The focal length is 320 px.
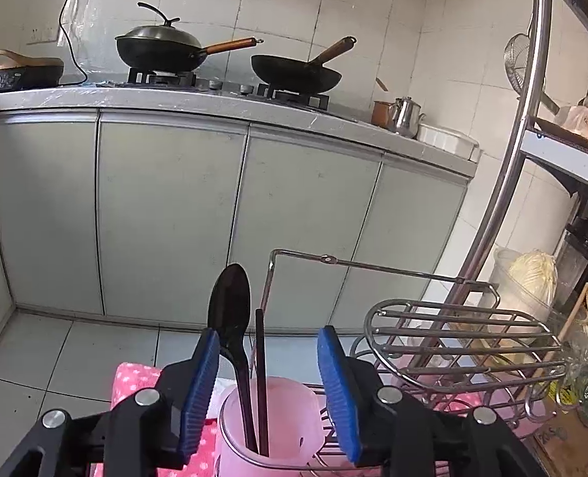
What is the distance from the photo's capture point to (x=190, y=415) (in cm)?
7.1

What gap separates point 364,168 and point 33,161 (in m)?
0.942

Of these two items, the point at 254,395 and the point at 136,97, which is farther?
the point at 136,97

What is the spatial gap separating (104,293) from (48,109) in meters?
0.591

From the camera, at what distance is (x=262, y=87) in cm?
103.7

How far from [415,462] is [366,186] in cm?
92.1

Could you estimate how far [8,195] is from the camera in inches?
25.97

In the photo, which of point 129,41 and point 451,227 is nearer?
point 129,41

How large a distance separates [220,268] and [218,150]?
35.2 cm

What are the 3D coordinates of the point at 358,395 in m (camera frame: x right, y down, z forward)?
(0.018, 0.043, 0.080)

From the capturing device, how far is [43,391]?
2.077ft

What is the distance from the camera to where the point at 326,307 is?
43.86 inches

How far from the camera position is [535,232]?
736 mm

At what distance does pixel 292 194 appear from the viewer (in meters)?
0.892

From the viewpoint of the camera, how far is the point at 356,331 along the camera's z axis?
3.973 feet

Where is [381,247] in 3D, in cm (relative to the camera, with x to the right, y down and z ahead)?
(29.2, 2.9, 104.6)

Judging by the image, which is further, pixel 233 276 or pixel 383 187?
pixel 383 187

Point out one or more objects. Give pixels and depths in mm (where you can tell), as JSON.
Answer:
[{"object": "dark chopstick", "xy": [261, 372]}, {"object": "wire dish rack", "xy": [457, 351]}, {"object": "pink utensil cup", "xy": [275, 429], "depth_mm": 162}, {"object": "black spoon", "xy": [229, 314], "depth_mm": 156}]
